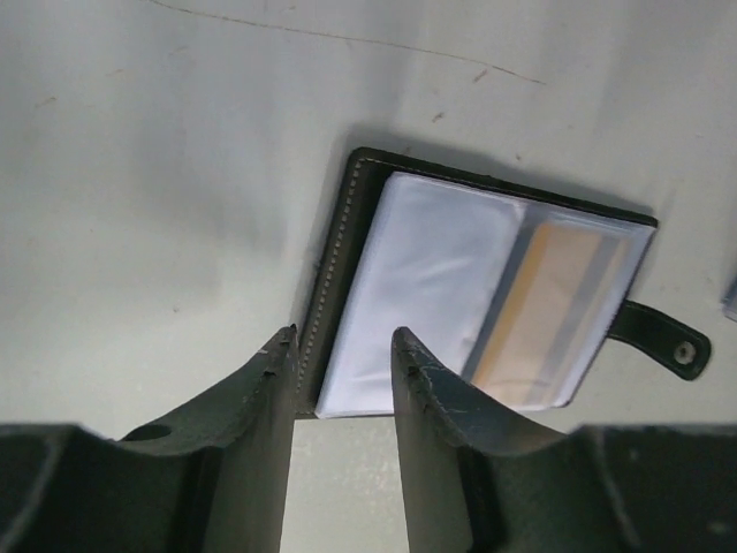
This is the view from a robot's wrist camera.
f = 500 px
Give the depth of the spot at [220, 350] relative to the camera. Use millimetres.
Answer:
168 millimetres
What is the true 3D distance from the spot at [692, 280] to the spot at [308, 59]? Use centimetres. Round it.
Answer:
23 centimetres
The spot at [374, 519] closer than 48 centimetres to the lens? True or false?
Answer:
true
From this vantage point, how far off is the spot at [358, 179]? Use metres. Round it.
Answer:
0.16 metres
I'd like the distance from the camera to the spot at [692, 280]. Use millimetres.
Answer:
265 millimetres
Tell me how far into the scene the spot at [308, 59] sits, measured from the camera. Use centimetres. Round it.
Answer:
14 centimetres
